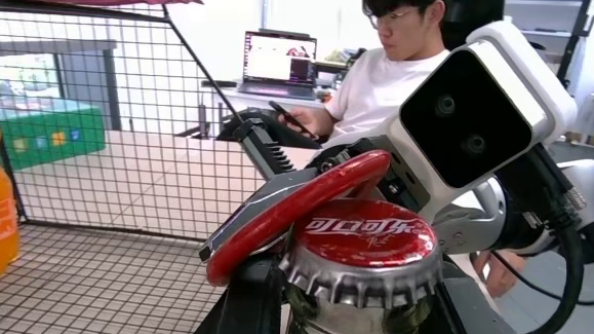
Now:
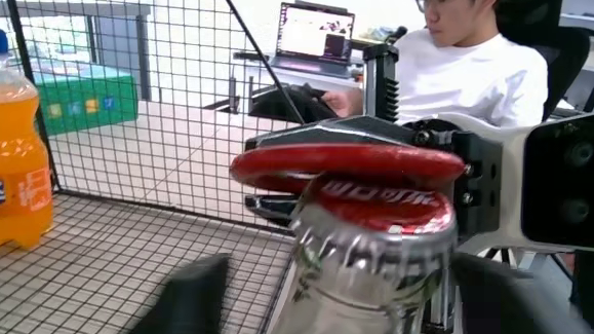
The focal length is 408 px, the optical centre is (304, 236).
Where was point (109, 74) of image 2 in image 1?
[76, 107]
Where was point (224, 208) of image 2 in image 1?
[189, 227]
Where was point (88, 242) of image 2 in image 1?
[56, 267]
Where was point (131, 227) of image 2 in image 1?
[99, 251]
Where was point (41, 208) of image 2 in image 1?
[7, 237]
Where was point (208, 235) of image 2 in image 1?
[175, 254]
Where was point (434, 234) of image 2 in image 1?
moved
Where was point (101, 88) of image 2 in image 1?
[68, 121]
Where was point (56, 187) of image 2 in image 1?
[23, 218]
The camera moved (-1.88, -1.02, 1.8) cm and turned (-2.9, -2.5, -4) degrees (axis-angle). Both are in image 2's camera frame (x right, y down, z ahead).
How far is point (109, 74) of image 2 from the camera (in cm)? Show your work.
In image 1: (76, 107)
Lens distortion: small
Without the rotation = (76, 107) rotated by (2.9, 2.5, 4) degrees = (105, 72)
Shift in x = 105 − 109 = -4 px, too small to triangulate
Estimated depth ≈ 57.8 cm
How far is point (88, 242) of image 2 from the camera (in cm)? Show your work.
In image 1: (56, 267)
Lens distortion: small
Without the rotation = (56, 267) rotated by (2.9, 2.5, 4) degrees = (79, 230)
Shift in y = 230 − 242 = -12 px
Pixels from centre = 230 − 236 = -6 px
Depth = (focal length × move down − pixels from centre × move ahead) ÷ shift = (408 × (-1.02) − (-6) × 1.8) ÷ (-12) = (-416.16 − (-10.8)) ÷ (-12) = -405.36 ÷ (-12) = 33.8 cm
